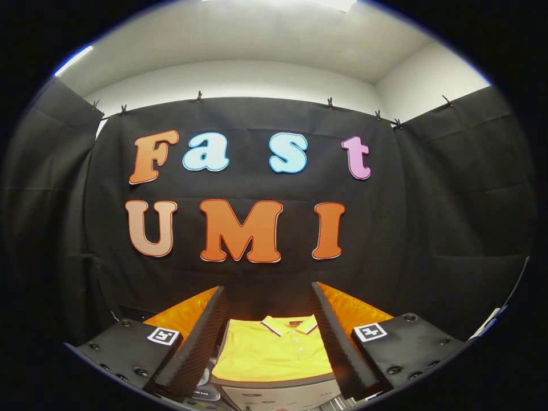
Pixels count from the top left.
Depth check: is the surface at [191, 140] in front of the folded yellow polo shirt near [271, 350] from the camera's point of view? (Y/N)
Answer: N
